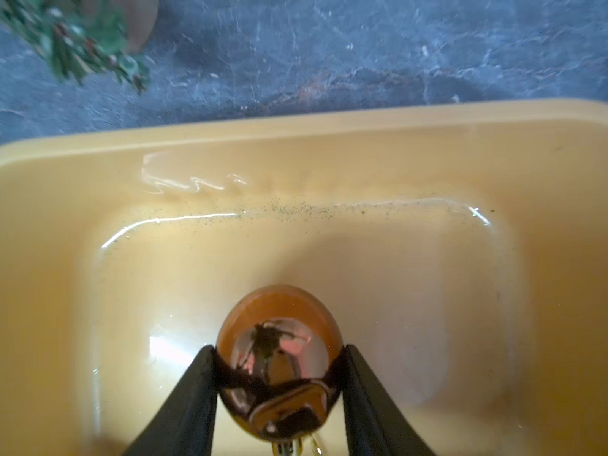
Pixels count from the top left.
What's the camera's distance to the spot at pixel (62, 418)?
11.2 cm.
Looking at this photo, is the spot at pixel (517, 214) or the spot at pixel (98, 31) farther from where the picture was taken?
The spot at pixel (517, 214).
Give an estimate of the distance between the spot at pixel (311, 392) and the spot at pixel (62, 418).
12.8 cm.
